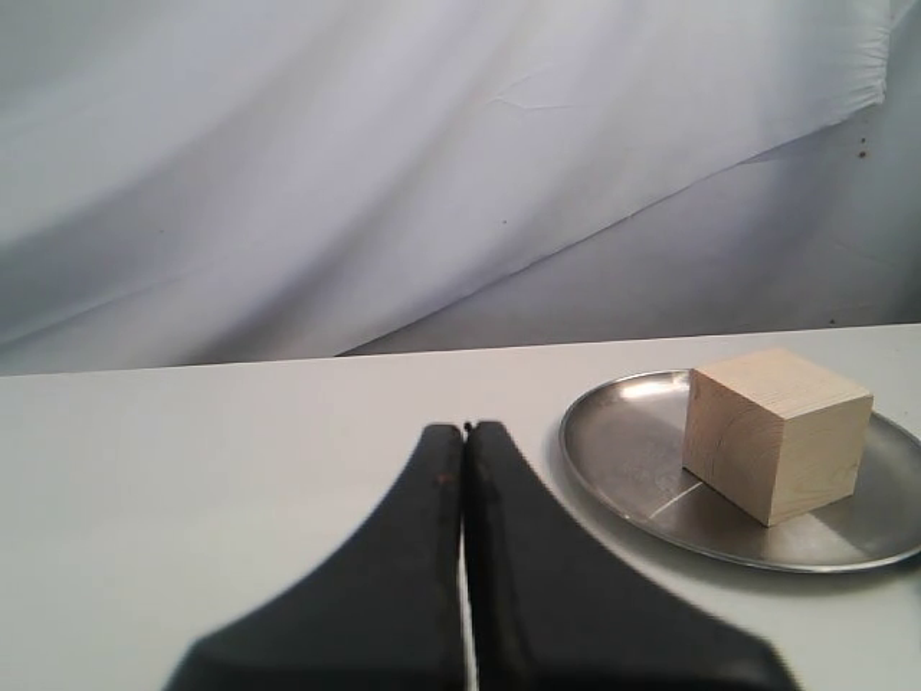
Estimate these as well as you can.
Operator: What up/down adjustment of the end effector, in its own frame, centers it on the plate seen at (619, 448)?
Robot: down: 15.2 centimetres
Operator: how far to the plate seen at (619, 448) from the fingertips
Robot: 32.2 centimetres
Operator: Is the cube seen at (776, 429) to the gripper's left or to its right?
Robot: right
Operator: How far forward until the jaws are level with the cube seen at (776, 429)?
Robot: 19.5 centimetres
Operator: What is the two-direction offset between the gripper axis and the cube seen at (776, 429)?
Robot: right: 14.8 centimetres, down: 9.7 centimetres
